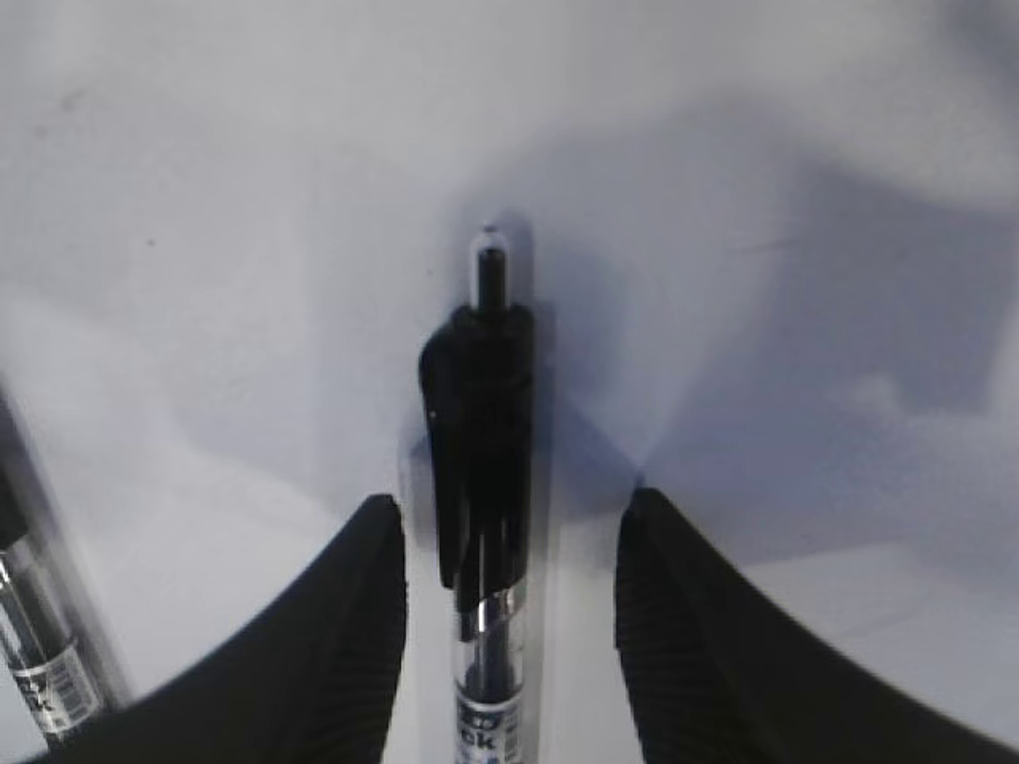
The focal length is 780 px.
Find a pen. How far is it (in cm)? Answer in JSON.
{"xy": [475, 370], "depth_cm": 10.4}
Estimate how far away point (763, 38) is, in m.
0.091
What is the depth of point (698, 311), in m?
0.106
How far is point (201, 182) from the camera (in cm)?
10.7
